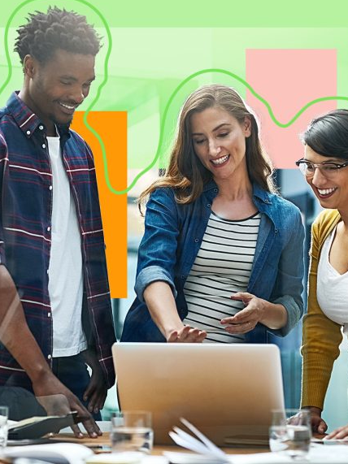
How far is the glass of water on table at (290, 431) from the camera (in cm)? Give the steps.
Endpoints: (299, 410), (299, 457)
True size ≈ 10.7 cm
Size in pixels = 457 − 410 = 47 px
Focal length ≈ 840 px
Distance from the camera = focal length × true size / size in pixels = 840 × 10.7 / 47 = 191.2 cm
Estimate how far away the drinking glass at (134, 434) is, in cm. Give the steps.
Endpoints: (110, 433), (153, 433)
True size ≈ 9.8 cm
Size in pixels = 153 − 110 = 43 px
Distance from the camera = focal length × true size / size in pixels = 840 × 9.8 / 43 = 191.4 cm
